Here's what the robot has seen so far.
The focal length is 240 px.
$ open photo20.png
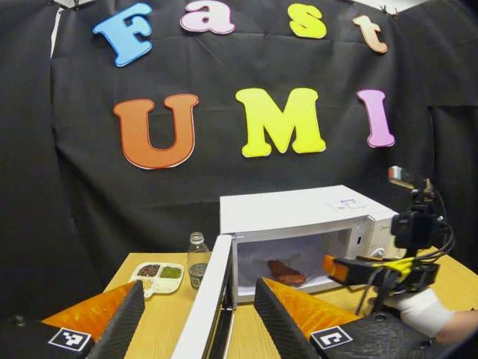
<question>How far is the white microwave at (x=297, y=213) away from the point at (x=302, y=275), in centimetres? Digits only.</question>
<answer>19.1</answer>
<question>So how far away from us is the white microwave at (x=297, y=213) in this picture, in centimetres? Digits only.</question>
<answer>49.0</answer>
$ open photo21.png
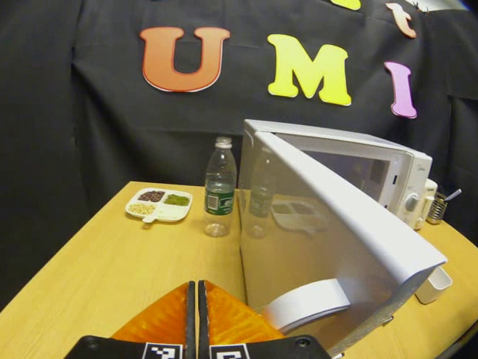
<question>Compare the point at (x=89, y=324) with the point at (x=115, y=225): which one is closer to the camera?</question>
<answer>point at (x=89, y=324)</answer>
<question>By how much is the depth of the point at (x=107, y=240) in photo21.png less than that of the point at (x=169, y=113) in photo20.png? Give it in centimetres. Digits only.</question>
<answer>39.0</answer>
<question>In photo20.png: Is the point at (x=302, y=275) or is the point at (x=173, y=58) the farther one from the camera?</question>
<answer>point at (x=173, y=58)</answer>
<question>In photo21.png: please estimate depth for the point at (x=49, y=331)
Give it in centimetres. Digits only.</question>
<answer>14.8</answer>
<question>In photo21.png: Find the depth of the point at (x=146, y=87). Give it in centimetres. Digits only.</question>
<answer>65.8</answer>
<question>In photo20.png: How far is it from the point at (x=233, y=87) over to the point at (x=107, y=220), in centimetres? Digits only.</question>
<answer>74.0</answer>
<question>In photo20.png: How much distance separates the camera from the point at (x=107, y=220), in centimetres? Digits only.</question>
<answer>75.0</answer>
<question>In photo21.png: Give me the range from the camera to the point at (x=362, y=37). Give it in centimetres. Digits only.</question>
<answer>72.0</answer>
